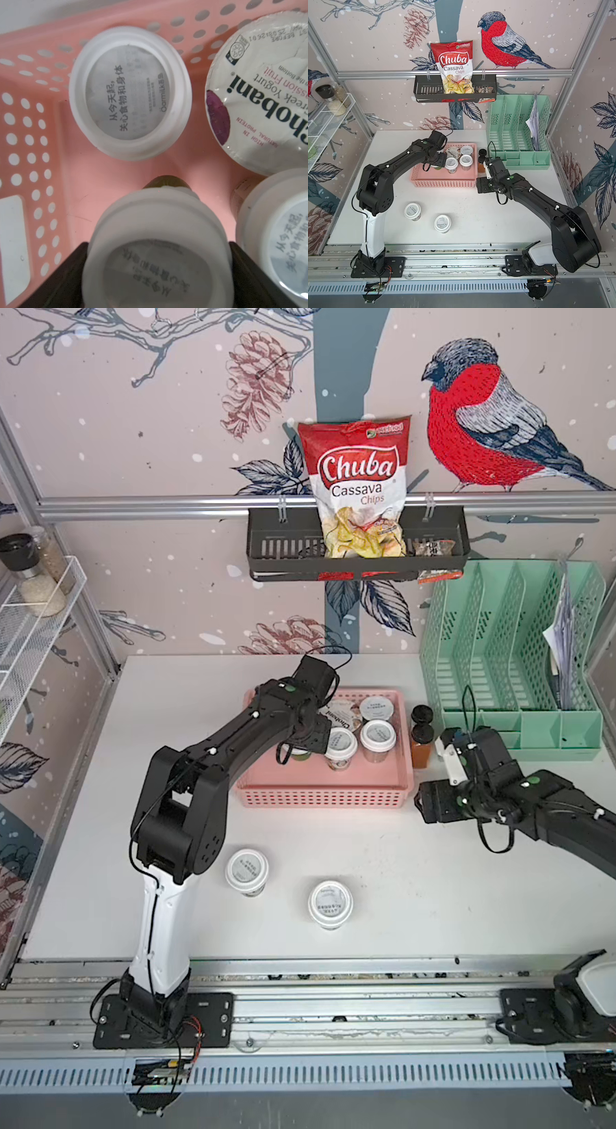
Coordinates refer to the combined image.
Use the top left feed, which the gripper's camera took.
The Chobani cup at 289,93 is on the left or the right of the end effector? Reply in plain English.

To grasp the Chobani cup at 289,93, the jaws have to slide right.

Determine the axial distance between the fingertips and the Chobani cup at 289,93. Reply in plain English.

In the pointing direction, the distance still to close between the jaws and the Chobani cup at 289,93 is 4.8 centimeters.

